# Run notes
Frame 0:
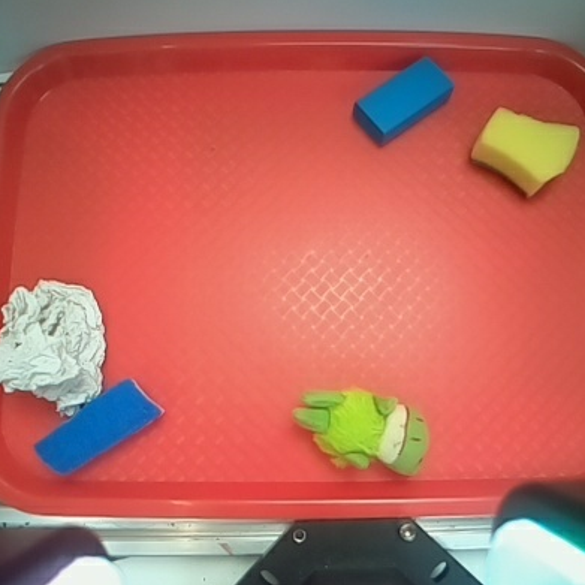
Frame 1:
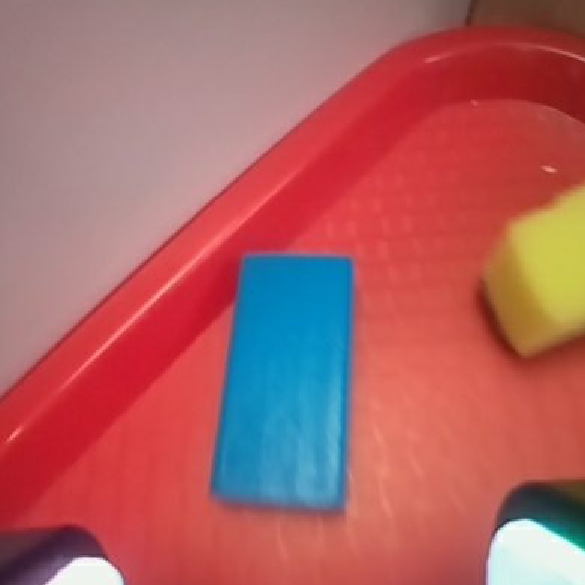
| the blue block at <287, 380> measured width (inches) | 1.2 |
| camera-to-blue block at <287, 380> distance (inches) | 4.9 |
